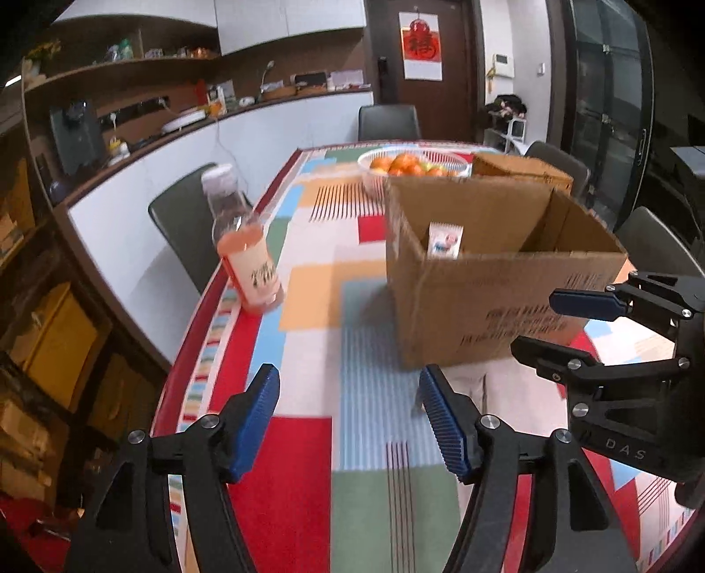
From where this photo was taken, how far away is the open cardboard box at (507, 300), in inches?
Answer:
7.5 in
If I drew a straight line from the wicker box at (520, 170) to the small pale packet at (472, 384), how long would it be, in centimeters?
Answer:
49.7 cm
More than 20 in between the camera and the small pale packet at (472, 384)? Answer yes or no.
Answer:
No
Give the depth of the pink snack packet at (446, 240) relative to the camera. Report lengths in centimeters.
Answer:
28.9 cm
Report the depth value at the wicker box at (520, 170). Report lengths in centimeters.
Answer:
45.6 cm
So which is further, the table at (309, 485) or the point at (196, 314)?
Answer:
The point at (196, 314)
